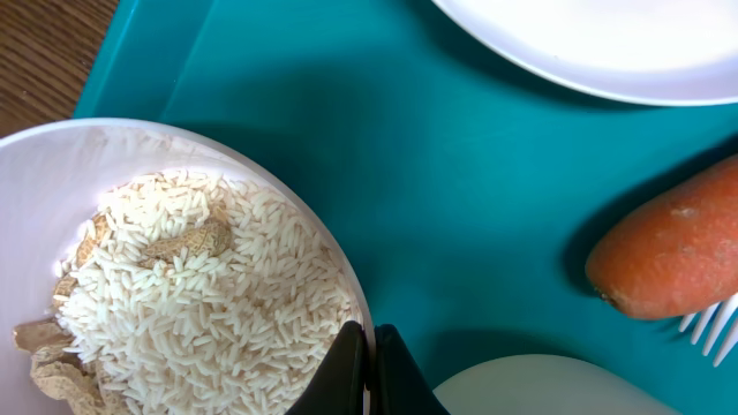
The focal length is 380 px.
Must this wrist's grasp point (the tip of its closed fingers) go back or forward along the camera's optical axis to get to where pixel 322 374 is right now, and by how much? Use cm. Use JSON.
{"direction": "back", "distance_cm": 2.9}

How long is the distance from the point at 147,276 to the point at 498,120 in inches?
4.77

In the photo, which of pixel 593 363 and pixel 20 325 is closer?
pixel 20 325

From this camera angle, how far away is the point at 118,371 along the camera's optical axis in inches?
4.57

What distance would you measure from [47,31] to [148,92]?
0.042m

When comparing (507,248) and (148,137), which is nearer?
(148,137)

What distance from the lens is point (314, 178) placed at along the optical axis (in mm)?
123

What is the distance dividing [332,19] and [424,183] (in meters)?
0.059

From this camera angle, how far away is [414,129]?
0.119 meters

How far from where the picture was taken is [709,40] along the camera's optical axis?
0.106 meters

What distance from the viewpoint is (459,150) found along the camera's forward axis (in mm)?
120

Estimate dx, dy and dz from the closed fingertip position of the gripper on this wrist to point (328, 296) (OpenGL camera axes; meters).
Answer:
(-0.012, 0.007, -0.020)

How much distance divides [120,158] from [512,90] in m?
0.120

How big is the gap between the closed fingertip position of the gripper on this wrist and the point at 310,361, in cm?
3.1

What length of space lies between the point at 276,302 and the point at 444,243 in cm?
5.8

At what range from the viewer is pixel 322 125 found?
0.120 m

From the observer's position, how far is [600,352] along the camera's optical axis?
0.129 meters

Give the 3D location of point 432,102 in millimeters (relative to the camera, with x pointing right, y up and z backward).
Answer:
(20, 34, -118)

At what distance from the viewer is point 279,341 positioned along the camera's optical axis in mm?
117

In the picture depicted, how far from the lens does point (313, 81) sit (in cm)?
11.8

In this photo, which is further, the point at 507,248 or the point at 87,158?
the point at 507,248

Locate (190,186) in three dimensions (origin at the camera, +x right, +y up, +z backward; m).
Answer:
(-0.057, 0.007, -0.117)

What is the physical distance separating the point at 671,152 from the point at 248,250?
0.137 meters

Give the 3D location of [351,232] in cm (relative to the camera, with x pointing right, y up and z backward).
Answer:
(-0.7, -0.8, -12.6)

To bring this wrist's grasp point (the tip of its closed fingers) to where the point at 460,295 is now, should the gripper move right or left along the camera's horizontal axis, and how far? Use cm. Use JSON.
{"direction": "right", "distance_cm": 3.2}
